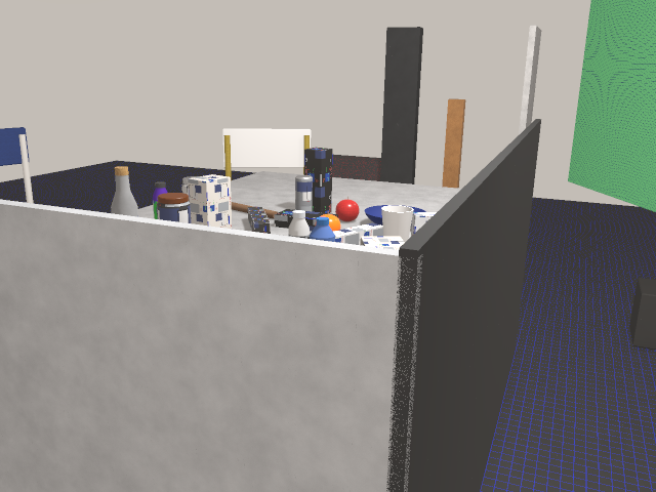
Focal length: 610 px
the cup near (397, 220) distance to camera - 5 feet
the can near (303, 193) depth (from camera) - 6 feet
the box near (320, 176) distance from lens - 6 feet
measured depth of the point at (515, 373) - 8 feet
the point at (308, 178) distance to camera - 6 feet
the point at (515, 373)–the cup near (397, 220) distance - 4 feet
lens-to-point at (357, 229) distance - 5 feet
